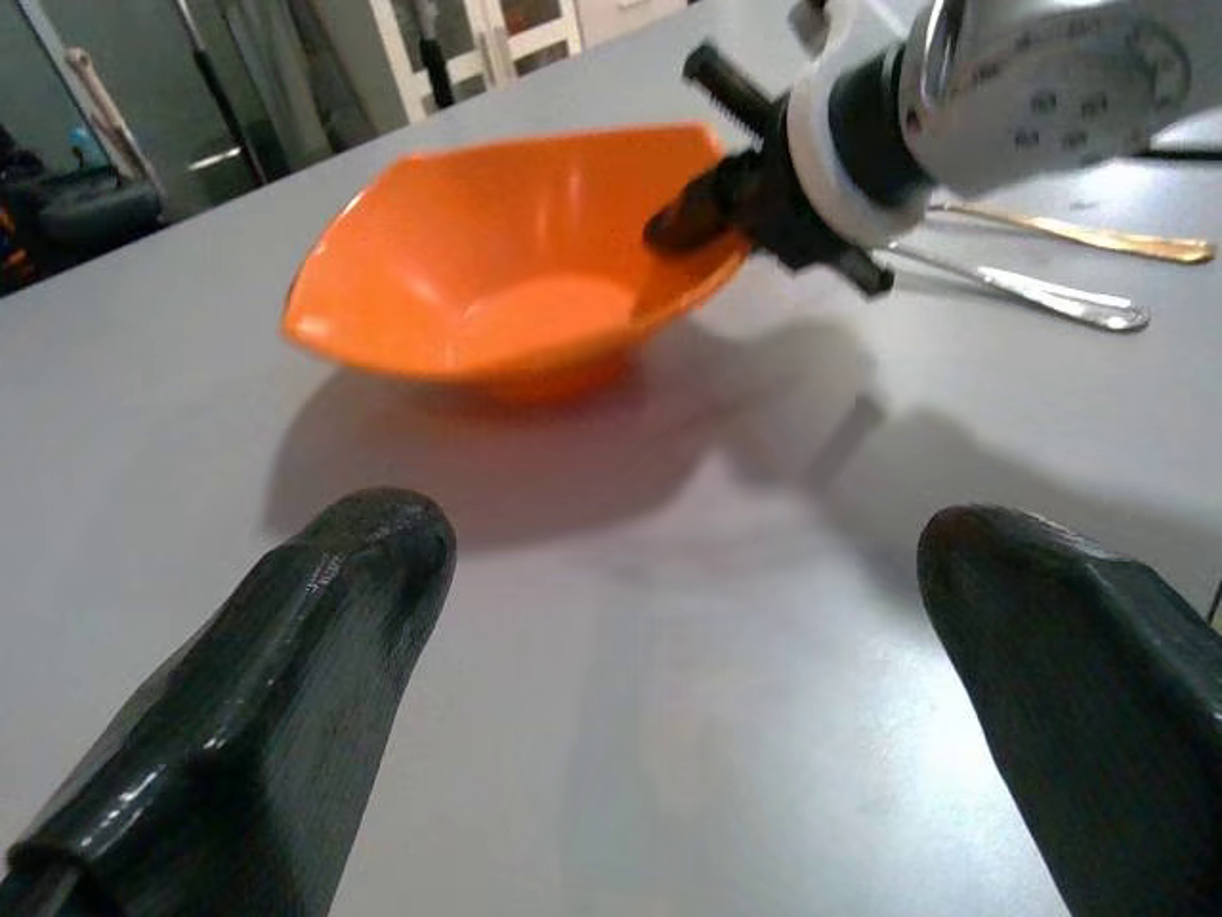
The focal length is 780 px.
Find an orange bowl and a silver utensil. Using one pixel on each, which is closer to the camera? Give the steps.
Orange bowl: at (493, 266), depth ≈ 38.4 cm
Silver utensil: at (1110, 314), depth ≈ 29.4 cm
Depths: 29.4 < 38.4
Closer to the camera: silver utensil
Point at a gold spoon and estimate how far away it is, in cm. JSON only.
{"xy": [1152, 247], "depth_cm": 32.8}
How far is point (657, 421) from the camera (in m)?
0.292
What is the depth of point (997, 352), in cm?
28.9
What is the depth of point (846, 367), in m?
0.298
